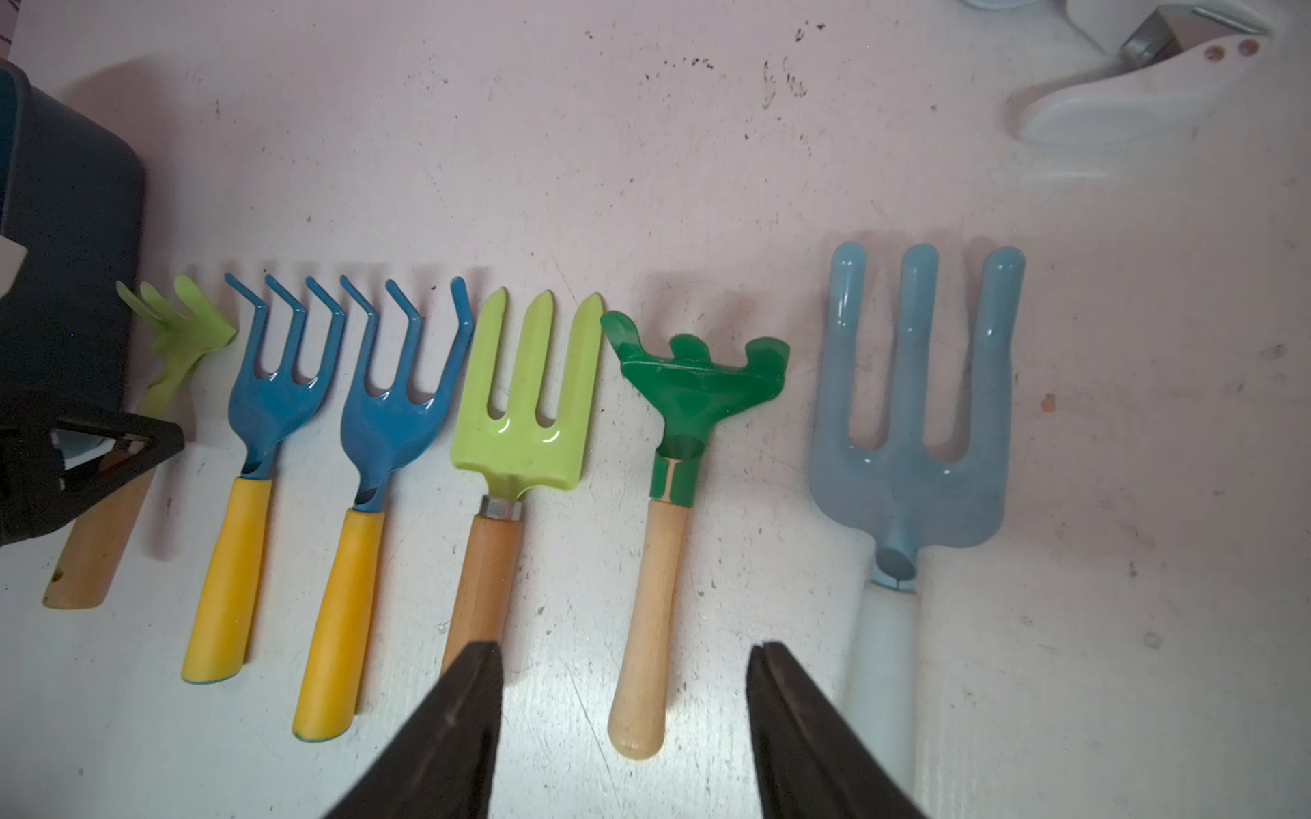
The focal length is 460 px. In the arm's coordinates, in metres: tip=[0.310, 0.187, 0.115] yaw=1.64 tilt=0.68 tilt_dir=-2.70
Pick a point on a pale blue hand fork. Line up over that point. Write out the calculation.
Pale blue hand fork: at (922, 501)
Where the gripper would land: (707, 580)
Error right in the image ≈ 0.080 m
Error up in the image ≈ 0.033 m
Image right, in the arm's axes = (cos(yaw), sin(yaw)) = (cos(1.64), sin(1.64)) = (-0.069, 0.998)
Image up, in the arm's axes = (-sin(yaw), cos(yaw)) = (-0.998, -0.069)
Move = error right × image right + error up × image up = 0.080 × (-0.069, 0.998) + 0.033 × (-0.998, -0.069) = (-0.038, 0.078) m
Goal = tip + move = (0.310, 0.187) + (-0.038, 0.078) = (0.272, 0.265) m
Distance to move = √((-0.038)² + 0.078²) = 0.087 m
Lined up before the move (within 0.02 m)? 0.087 ≥ 0.02, so no
